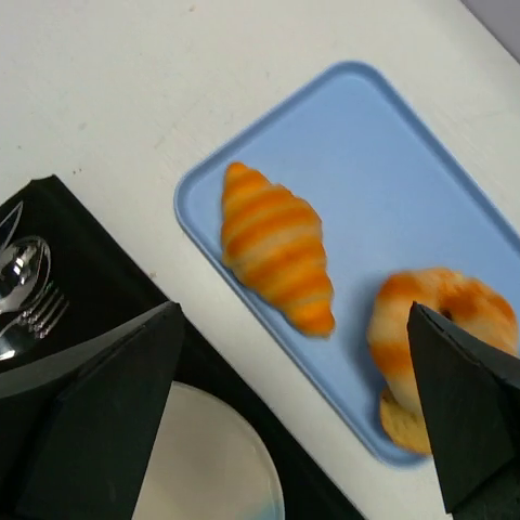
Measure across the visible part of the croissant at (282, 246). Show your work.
True size: about 7.9 cm
Edge pixels: (248, 288), (314, 209)
Size in pixels = sqrt((314 - 248)^2 + (288 - 209)^2) = 103 px
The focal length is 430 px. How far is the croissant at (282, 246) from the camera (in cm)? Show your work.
Distance = focal length * true size / size in pixels = 430 * 7.9 / 103 = 33.0 cm
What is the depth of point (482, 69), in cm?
40.8
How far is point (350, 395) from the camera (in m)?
0.349
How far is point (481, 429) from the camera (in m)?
0.088
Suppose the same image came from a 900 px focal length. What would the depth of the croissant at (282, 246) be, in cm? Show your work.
Distance = focal length * true size / size in pixels = 900 * 7.9 / 103 = 69.0 cm
